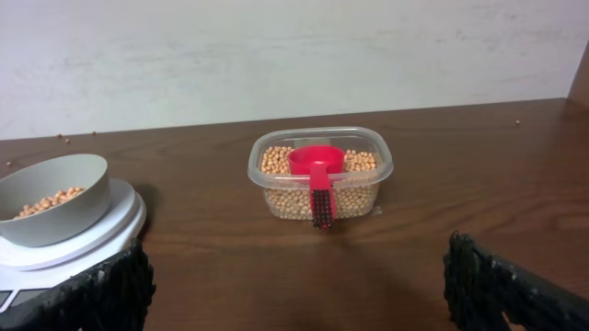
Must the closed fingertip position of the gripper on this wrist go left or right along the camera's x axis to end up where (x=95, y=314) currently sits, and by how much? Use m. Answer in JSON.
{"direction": "left", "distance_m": 0.048}

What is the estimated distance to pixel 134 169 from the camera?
0.492 metres

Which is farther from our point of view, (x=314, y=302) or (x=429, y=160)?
(x=429, y=160)

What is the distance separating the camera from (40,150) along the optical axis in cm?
59.6

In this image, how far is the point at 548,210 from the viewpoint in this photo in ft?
1.104

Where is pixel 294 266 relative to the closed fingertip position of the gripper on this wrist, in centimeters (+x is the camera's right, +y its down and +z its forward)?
(0.3, 6.7, 20.3)

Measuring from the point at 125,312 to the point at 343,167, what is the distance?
28.0 cm

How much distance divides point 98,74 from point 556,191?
74.5 cm

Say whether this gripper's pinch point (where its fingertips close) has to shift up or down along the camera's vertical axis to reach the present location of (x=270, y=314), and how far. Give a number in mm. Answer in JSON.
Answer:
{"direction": "down", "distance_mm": 95}

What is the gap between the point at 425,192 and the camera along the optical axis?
380 mm

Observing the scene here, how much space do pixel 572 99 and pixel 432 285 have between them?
595 mm

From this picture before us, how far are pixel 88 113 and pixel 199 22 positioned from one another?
29.9 centimetres

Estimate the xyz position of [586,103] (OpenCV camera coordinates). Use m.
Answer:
(0.562, -0.115, 0.565)

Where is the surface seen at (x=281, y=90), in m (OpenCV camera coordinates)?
(-0.021, -0.144, 0.585)

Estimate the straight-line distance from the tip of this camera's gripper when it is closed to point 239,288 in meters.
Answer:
0.211

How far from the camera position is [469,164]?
427 mm

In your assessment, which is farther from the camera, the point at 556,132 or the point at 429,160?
the point at 556,132

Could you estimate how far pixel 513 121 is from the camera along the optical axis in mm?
529

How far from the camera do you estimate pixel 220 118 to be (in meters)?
0.612

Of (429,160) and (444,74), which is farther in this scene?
(444,74)

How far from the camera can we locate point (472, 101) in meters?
0.607

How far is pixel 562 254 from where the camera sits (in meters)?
0.283

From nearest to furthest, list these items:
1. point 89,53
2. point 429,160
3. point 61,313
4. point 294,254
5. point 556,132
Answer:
1. point 61,313
2. point 294,254
3. point 429,160
4. point 556,132
5. point 89,53

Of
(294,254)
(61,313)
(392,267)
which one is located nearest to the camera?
(61,313)

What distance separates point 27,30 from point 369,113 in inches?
25.26

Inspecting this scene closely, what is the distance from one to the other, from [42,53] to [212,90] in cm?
30.6

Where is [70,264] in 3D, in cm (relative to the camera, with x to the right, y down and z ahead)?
(-21.7, 9.9, 29.0)
